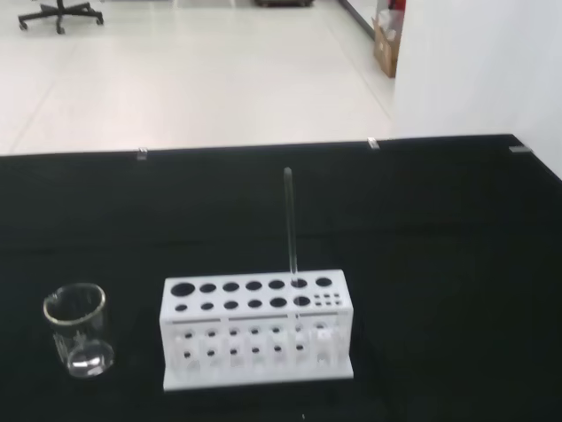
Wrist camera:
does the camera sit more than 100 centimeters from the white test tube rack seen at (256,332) No
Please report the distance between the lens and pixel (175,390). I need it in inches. 25.6 inches
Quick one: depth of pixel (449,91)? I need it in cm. 151.3 centimeters
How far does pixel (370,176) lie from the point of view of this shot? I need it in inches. 42.5 inches
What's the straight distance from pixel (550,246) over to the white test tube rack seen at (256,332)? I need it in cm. 53.6 centimeters
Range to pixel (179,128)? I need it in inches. 111.5 inches
